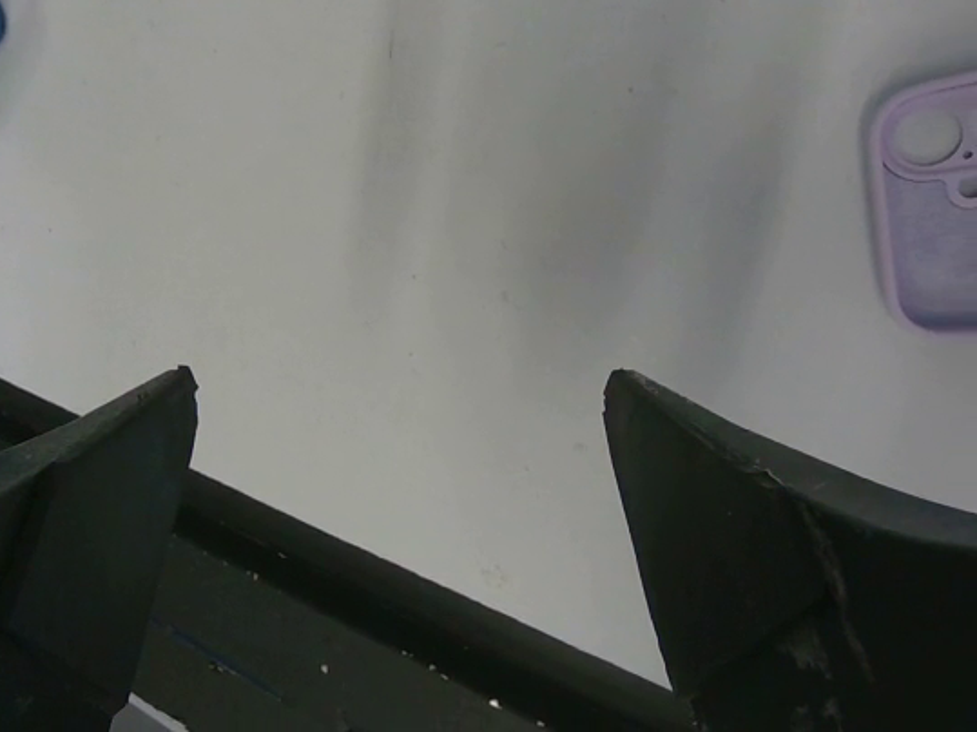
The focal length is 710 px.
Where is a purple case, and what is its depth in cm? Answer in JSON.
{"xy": [932, 196], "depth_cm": 20.8}
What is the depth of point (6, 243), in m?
0.416
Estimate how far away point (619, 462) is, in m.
0.139
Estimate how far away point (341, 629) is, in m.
0.341
